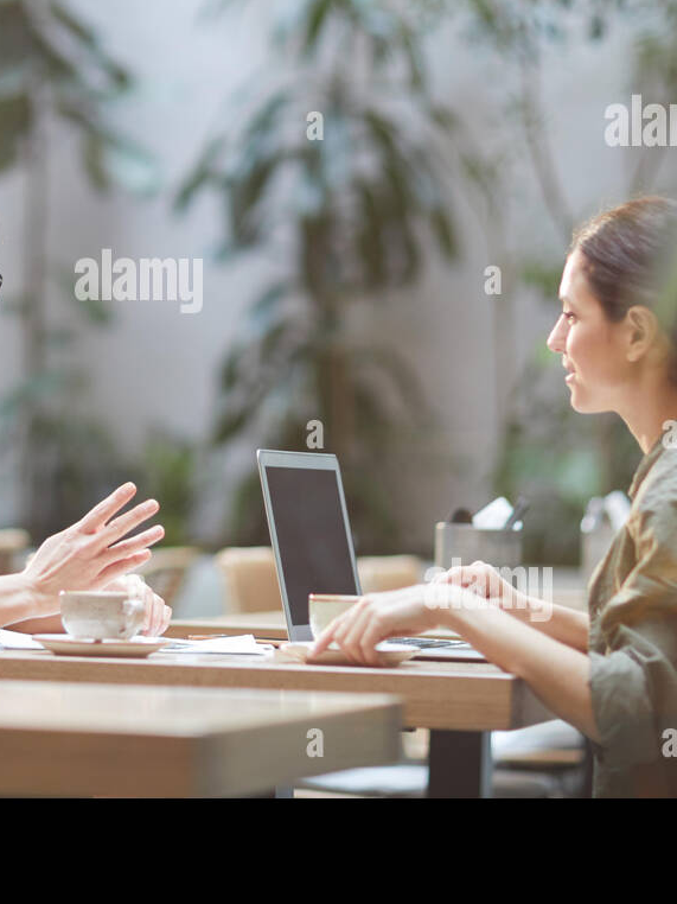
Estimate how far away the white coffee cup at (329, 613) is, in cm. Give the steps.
Edges: (309, 600), (359, 600)
Physical span ≈ 6.0 cm
Apparent span = 359 - 309 = 50 px
Focal length ≈ 1670 px
Depth = focal length * physical span / apparent span = 1670 * 6.0 / 50 = 200.4 cm
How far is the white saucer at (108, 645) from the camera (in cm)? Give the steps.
Edges: (34, 641), (167, 643)
Physical span ≈ 15.5 cm
Apparent span = sqrt((167 - 34)^2 + (643 - 641)^2) = 133 px
Depth = focal length * physical span / apparent span = 1670 * 15.5 / 133 = 194.6 cm
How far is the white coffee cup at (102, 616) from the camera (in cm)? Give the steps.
Edges: (60, 618), (145, 612)
Physical span ≈ 10.1 cm
Apparent span = sqrt((145 - 60)^2 + (618 - 612)^2) = 85 px
Depth = focal length * physical span / apparent span = 1670 * 10.1 / 85 = 198.4 cm
